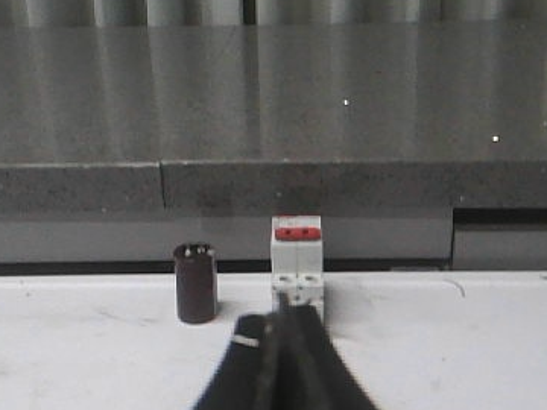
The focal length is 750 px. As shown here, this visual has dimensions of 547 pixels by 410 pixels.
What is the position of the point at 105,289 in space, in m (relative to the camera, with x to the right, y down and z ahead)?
(-0.131, 0.065, 0.588)

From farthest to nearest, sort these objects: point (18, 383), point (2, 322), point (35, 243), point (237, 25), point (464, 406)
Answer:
point (237, 25), point (35, 243), point (2, 322), point (18, 383), point (464, 406)

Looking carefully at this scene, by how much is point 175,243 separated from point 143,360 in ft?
0.43

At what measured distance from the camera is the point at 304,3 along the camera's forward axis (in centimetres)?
116.7

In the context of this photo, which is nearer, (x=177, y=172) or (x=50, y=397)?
(x=50, y=397)

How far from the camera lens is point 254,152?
586 millimetres

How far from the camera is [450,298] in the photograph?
562 mm

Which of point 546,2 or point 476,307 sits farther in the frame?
point 546,2

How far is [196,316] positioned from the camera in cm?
53.3

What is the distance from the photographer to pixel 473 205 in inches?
22.30

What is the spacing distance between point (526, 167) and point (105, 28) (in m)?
0.77

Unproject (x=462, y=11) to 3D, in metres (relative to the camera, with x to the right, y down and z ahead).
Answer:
(0.298, -0.306, 1.171)

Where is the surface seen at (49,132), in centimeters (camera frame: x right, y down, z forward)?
(-19.5, -6.3, 64.7)

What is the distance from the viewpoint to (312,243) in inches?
19.82

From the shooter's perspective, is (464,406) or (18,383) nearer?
(464,406)

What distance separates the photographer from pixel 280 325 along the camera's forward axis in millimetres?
108

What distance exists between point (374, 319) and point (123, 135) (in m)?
0.26

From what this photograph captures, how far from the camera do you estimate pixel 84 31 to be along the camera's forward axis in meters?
1.10

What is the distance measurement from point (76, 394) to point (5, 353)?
0.07m

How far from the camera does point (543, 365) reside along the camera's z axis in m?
0.48

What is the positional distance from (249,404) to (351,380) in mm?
13

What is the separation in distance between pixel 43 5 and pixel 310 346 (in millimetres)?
1158

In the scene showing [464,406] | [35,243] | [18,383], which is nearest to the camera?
[464,406]
